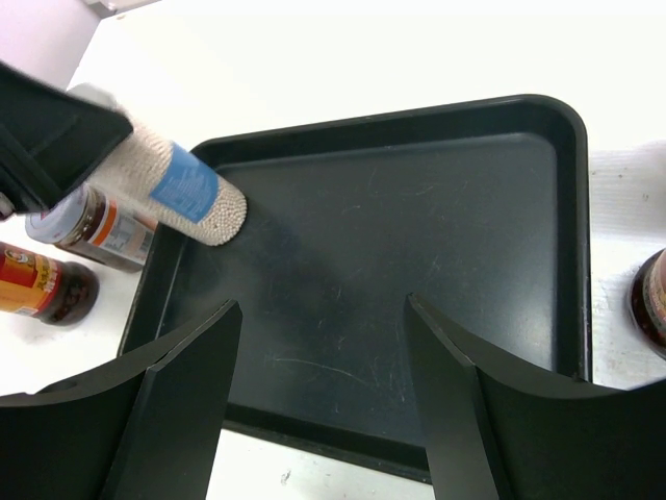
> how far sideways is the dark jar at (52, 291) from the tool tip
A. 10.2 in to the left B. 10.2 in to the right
A
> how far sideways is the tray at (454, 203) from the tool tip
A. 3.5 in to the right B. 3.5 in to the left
A
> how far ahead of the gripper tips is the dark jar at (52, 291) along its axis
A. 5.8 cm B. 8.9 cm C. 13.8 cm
C
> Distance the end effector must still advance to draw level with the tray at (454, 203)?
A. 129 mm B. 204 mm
A
